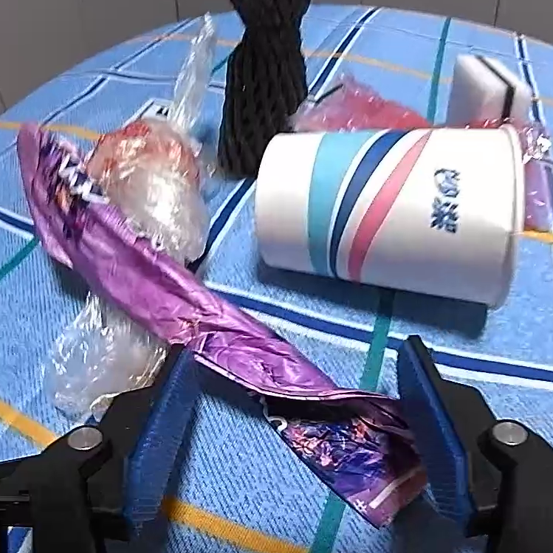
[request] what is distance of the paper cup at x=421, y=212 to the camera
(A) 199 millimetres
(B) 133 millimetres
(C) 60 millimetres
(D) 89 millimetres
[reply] B
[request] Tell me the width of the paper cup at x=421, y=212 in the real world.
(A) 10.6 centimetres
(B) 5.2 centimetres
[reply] B
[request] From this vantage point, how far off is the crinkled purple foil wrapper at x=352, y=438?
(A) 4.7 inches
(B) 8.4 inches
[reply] A
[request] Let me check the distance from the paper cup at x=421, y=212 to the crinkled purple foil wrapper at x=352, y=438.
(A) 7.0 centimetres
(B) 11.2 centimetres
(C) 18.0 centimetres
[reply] A
